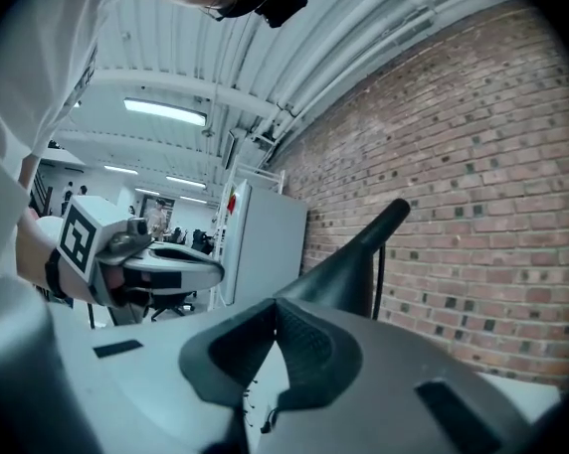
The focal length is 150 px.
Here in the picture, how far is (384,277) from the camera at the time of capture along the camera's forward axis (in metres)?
0.66

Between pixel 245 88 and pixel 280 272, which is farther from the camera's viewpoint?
pixel 245 88

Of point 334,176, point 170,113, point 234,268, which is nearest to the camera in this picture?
point 234,268

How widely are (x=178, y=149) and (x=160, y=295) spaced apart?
11.779ft

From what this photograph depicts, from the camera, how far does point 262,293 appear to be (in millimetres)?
1022

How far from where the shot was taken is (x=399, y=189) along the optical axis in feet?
2.14

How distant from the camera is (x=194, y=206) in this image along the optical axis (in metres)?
3.82

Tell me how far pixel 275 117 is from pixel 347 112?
0.88 metres

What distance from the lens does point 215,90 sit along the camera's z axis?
1.25 metres

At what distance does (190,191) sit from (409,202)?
4757 millimetres

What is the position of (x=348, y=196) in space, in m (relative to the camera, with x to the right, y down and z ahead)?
(0.430, -0.202, 0.953)

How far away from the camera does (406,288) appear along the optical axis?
55.2cm

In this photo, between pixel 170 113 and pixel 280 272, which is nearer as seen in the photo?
pixel 280 272

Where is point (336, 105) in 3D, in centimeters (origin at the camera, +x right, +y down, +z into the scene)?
(51.6, -115.4, 115.6)

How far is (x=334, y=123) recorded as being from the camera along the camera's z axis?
3.823 feet

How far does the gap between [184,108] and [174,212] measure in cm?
307.2

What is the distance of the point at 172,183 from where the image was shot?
3663 mm

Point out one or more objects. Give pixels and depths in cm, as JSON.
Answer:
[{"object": "lamp", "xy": [356, 255], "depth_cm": 22.2}]
